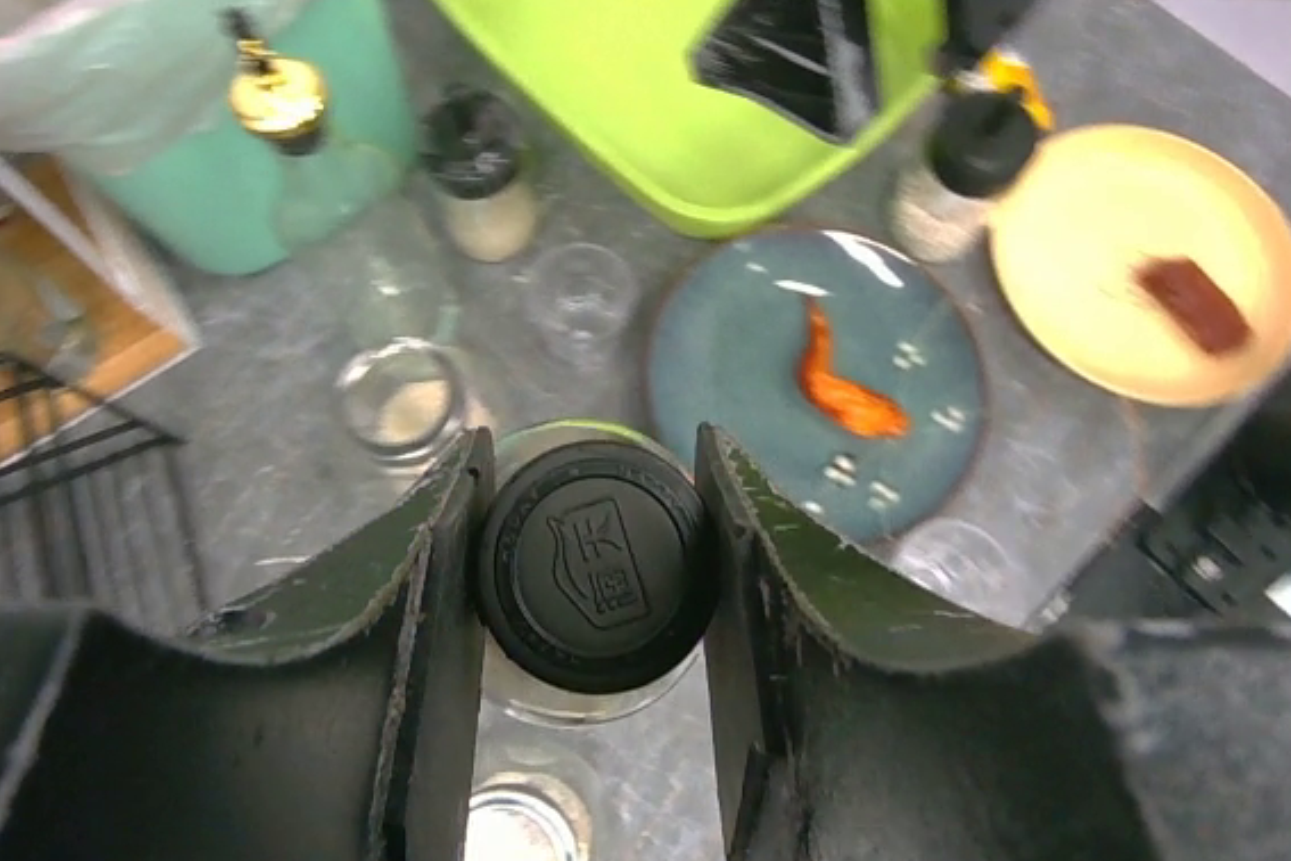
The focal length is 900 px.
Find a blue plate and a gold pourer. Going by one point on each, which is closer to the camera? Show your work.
Blue plate: pixel (729, 333), depth ≈ 57.7 cm
Gold pourer: pixel (281, 94), depth ≈ 33.8 cm
Comparison: 33.8 < 57.7
Closer to the camera: gold pourer
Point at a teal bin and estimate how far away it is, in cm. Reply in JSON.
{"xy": [203, 197], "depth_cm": 49.7}
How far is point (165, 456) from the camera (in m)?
0.557
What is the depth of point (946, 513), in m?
0.544
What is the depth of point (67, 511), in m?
0.546
